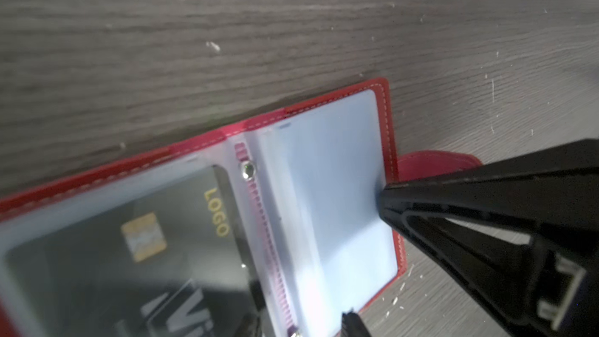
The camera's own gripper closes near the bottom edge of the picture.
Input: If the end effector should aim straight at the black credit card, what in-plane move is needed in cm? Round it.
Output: left by 4 / up by 2
